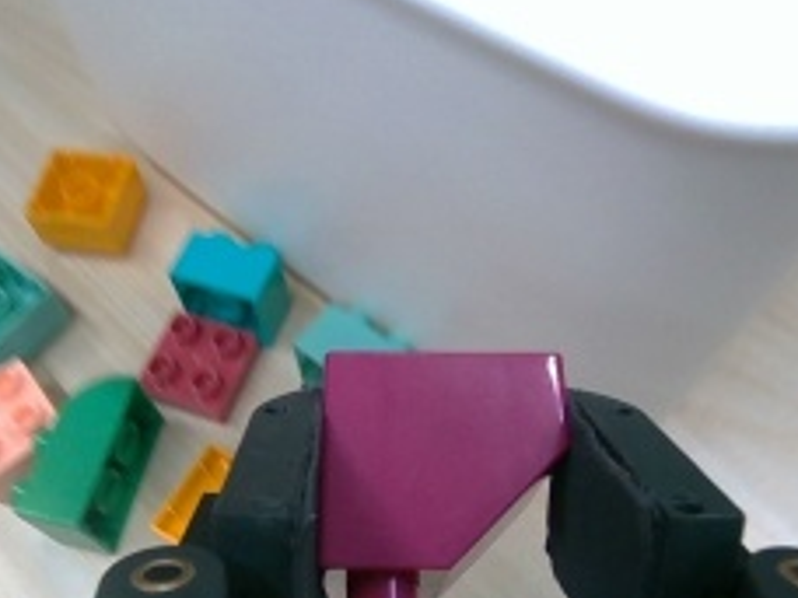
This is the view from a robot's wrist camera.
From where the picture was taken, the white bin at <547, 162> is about 0.132 m away.
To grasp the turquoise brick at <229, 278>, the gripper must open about 0.039 m.
